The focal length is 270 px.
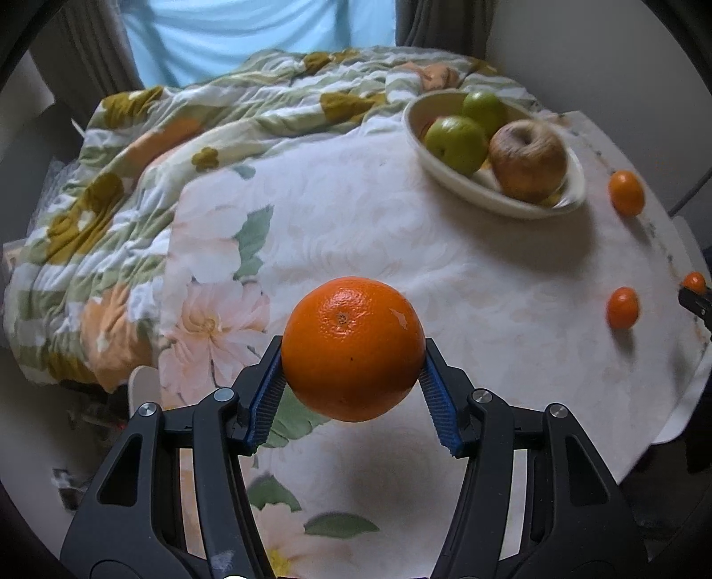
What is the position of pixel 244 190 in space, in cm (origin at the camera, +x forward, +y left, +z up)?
(23.7, 10.4, 7.7)

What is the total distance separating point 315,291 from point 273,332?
0.276ft

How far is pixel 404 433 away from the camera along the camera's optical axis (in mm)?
139

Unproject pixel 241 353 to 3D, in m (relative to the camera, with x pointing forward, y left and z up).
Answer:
(0.165, 0.075, -0.054)

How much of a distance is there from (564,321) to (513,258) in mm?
67

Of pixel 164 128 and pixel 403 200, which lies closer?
pixel 403 200

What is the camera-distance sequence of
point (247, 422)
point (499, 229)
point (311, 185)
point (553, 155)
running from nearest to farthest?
point (247, 422)
point (553, 155)
point (499, 229)
point (311, 185)

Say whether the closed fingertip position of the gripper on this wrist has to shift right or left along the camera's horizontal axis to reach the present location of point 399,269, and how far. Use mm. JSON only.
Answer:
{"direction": "right", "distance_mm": 31}

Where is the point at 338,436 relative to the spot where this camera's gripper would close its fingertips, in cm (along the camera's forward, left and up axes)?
(0.9, 0.9, -6.1)

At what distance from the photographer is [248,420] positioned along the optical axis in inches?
2.58

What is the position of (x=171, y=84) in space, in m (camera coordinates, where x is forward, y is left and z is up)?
(0.908, 0.937, 0.957)

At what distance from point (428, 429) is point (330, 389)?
0.095 metres

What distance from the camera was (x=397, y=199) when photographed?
0.724 ft

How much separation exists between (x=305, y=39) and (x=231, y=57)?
373mm

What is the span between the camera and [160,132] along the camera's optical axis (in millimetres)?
529

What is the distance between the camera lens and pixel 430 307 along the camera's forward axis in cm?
17.5

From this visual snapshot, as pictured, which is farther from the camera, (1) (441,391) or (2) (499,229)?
(2) (499,229)

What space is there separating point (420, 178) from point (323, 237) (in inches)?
4.13

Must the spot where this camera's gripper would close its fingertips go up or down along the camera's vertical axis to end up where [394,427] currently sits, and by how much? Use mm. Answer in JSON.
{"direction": "down", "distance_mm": 56}

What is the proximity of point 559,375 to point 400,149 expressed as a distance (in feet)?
0.806

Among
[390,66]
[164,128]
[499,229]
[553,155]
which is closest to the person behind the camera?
[553,155]

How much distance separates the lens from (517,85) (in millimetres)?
688

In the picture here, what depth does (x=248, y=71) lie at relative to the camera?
783 millimetres

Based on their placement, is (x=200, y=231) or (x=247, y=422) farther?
(x=200, y=231)

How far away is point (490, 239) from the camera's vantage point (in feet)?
0.650

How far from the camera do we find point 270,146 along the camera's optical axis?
1.827 feet

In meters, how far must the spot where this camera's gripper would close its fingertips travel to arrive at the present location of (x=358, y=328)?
0.048
